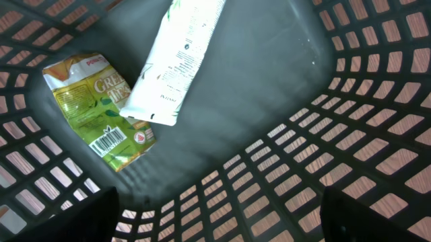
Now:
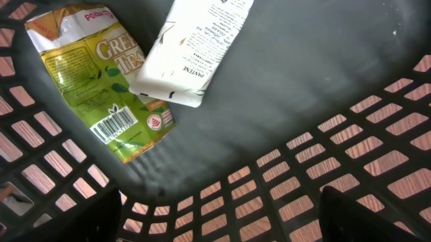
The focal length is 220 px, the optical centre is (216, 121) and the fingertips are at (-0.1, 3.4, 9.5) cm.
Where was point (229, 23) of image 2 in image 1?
[191, 63]
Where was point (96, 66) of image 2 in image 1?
[93, 98]
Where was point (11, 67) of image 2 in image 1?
[23, 102]
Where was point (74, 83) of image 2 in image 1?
[77, 111]
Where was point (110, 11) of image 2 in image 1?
[103, 57]
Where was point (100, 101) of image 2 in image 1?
[96, 124]
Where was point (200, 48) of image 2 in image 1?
[171, 81]
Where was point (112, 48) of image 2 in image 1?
[105, 83]
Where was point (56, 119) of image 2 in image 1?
[58, 141]
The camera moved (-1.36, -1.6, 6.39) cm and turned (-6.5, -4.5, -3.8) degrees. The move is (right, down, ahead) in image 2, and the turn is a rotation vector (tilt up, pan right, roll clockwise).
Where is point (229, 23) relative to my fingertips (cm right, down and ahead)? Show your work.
Same point in image 1: (191, 63)
Lens distortion: small, but there's too little parallax to triangulate reliably
Depth by eye ≈ 17.0 cm
Right of the camera ≈ 1.1 cm
Down from the camera ≈ -7.7 cm
Offset = (right, down, depth) - fingertips = (1.1, -7.7, 17.0) - (-0.1, 3.4, 9.5) = (1.2, -11.1, 7.5) cm
Is that point where the fingertips would close? no
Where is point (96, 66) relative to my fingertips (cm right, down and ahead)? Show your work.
Same point in image 1: (93, 98)
Lens distortion: small
Without the rotation = (93, 98) rotated by (6.5, 4.5, 3.8) degrees = (115, 66)
Disparity in x = 115 - 96 = 19 px
Pixels from centre = 115 - 216 = -101 px
Depth = (focal length × move right - pixels from centre × move ahead) / disparity = (220 × (-1.36) - (-101) × 6.39) / 19 = (-299.2 - (-645.39)) / 19 = 346.19 / 19 = 18.2 cm
Right of the camera = (x - centre x) × depth / focal length = (96 - 216) × 18.2 / 220 = -9.9 cm
Down from the camera = (y - centre y) × depth / focal length = (66 - 121) × 18.2 / 220 = -4.5 cm
Offset = (right, down, depth) - fingertips = (-9.9, -4.5, 18.2) - (-0.1, 3.4, 9.5) = (-9.8, -7.9, 8.7) cm
Is that point where the fingertips would close? no
